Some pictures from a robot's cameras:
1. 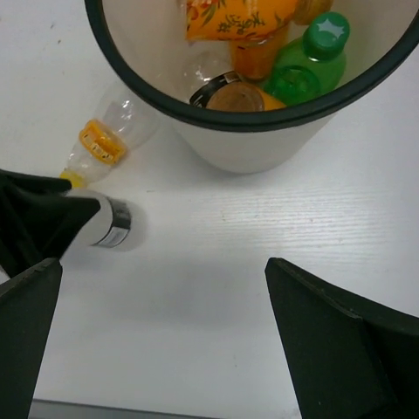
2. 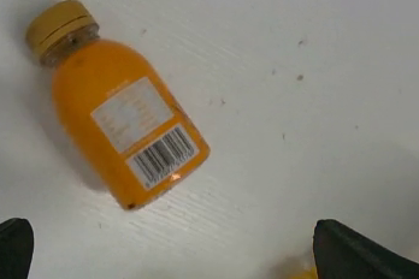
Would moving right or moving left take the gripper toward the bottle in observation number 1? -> right
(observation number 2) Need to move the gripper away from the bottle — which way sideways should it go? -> right
